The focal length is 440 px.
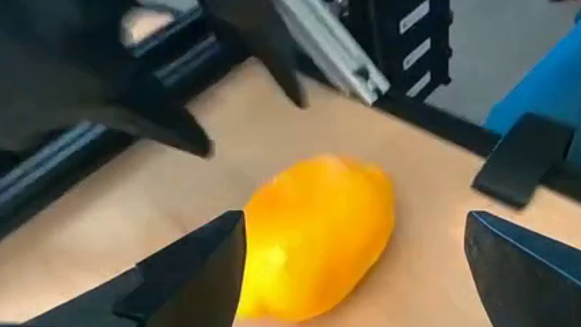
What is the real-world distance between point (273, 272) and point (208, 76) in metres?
0.19

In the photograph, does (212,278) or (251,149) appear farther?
(251,149)

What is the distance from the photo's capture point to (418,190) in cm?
20.7

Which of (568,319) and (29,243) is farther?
(29,243)

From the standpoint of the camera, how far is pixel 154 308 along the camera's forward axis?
62 millimetres

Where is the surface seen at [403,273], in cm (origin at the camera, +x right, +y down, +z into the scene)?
(4.8, 4.6, 18.2)

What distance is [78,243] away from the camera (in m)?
0.24

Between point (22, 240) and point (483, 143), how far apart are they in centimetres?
25.6

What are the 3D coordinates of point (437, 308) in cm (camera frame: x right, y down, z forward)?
(5.8, 5.7, 16.9)

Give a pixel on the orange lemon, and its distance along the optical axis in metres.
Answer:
[316,238], 0.157 metres

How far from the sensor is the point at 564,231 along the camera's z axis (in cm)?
17.4

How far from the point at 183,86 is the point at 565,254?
26.4 cm

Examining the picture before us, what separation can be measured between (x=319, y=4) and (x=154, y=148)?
135mm

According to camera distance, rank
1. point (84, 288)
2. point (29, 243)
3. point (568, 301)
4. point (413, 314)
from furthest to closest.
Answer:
point (29, 243) → point (84, 288) → point (413, 314) → point (568, 301)

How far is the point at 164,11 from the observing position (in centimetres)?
37.4

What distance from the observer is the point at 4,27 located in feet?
0.32

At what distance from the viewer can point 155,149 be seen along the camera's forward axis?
0.28 meters

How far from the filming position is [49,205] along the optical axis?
0.27 metres
